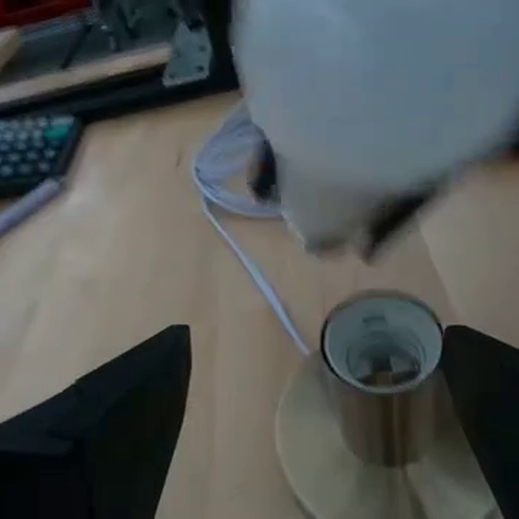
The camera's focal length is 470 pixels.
**Required end-effector translation to the open socket located at (381, 368) in cm?**
right: 2.4 centimeters, down: 2.7 centimeters, forward: 3.3 centimeters

